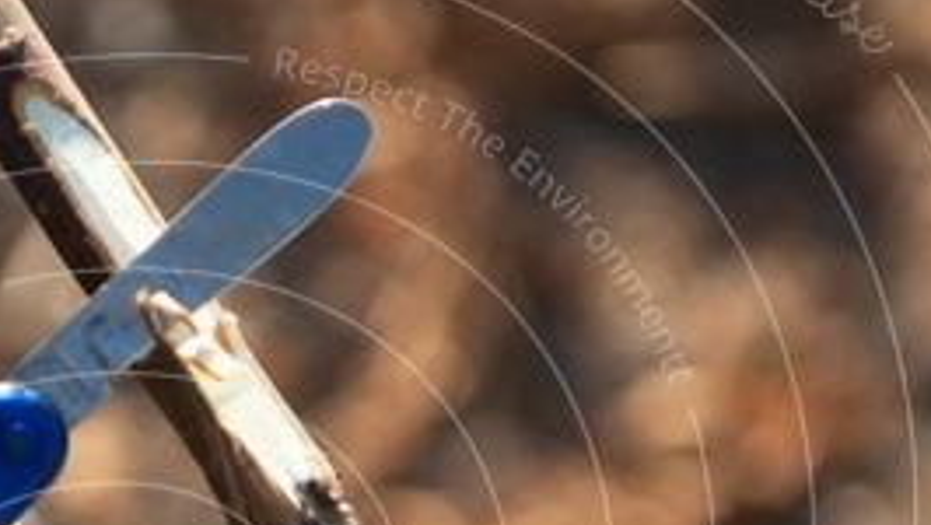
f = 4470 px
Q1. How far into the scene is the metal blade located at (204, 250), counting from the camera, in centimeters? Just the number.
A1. 66.0

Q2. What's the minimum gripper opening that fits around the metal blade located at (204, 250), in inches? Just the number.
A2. 0.5

